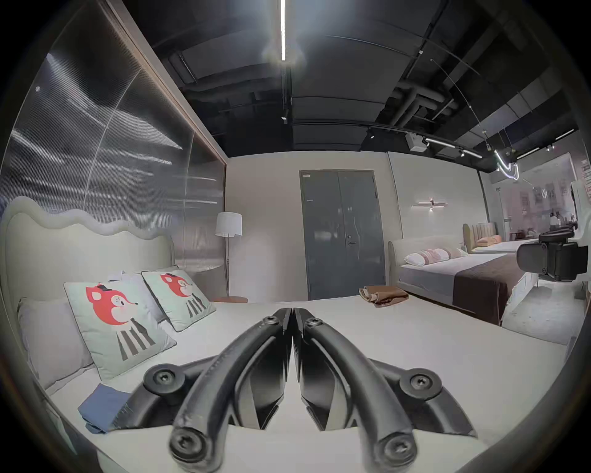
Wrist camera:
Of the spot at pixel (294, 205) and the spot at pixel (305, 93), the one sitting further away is the spot at pixel (294, 205).
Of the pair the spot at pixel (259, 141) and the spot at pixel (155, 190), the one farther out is the spot at pixel (259, 141).
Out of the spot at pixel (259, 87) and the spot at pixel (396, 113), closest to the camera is the spot at pixel (259, 87).
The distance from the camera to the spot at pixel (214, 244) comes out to 2.47 m.
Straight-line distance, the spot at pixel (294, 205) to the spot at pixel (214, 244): 1.45 m.
